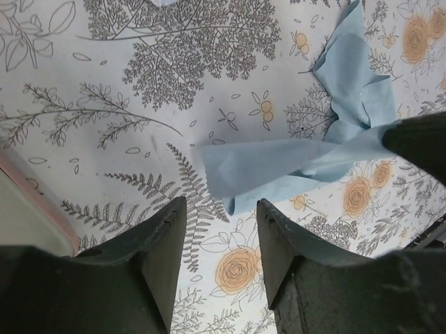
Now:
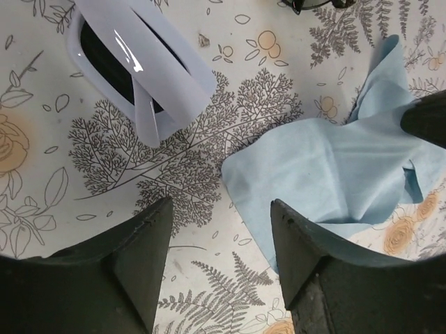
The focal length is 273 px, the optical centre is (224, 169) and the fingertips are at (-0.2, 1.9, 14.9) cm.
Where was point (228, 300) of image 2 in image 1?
[195, 202]
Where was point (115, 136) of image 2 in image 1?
out of view
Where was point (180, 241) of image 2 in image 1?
[161, 117]
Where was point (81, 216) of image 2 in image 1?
[77, 55]
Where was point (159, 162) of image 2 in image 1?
[157, 32]
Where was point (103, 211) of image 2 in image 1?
[98, 58]
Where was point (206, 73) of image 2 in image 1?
out of view
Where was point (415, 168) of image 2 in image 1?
[371, 122]
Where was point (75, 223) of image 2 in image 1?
[70, 58]
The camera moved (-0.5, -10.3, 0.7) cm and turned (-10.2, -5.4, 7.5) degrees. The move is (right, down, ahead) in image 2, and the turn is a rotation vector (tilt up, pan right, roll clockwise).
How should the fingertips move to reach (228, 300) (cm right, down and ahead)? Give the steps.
Match in image 1: (195, 202)
Lens distortion: small
Corrected for the turn = (195, 202) rotated by (10.2, 5.4, -7.5) degrees = (222, 155)
Disparity in y = 155 − 300 = -145 px
Pixels from centre = 155 − 169 = -14 px
Depth = (focal length × move down − pixels from centre × move ahead) ÷ disparity = (273 × (-10.3) − (-14) × 0.7) ÷ (-145) = (-2811.9 − (-9.8)) ÷ (-145) = -2802.1 ÷ (-145) = 19.3 cm
Right of the camera = (x − centre x) × depth ÷ focal length = (228 − 224) × 19.3 ÷ 273 = 0.3 cm
Down from the camera = (y − centre y) × depth ÷ focal length = (300 − 169) × 19.3 ÷ 273 = 9.3 cm
Offset = (right, down, depth) − fingertips = (0.3, 9.3, 19.3) − (-0.2, 1.9, 14.9) = (0.5, 7.4, 4.4) cm
Is that point where the fingertips would close? no
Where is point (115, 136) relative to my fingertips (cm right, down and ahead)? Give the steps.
Match in image 1: out of view, so can't triangulate
Estimated depth ≈ 13.3 cm
Right of the camera = (x − centre x) × depth ÷ focal length = (115 − 224) × 13.3 ÷ 273 = -5.3 cm
Down from the camera = (y − centre y) × depth ÷ focal length = (136 − 169) × 13.3 ÷ 273 = -1.6 cm
Offset = (right, down, depth) − fingertips = (-5.3, -1.6, 13.3) − (-0.2, 1.9, 14.9) = (-5.1, -3.5, -1.6) cm
Is that point where the fingertips would close? no
